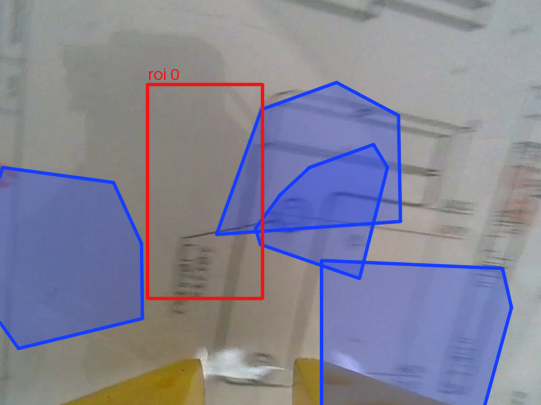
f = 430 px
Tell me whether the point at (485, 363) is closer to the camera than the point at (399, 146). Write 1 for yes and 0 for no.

0

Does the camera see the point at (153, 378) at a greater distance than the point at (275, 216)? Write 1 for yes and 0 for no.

0

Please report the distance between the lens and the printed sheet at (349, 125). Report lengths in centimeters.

That's 9.9 centimeters.

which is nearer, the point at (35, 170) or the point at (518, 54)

Going with the point at (35, 170).

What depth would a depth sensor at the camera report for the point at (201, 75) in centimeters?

Maybe 8.8 centimeters.

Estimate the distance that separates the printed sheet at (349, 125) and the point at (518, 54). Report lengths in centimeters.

Approximately 4.5 centimeters.

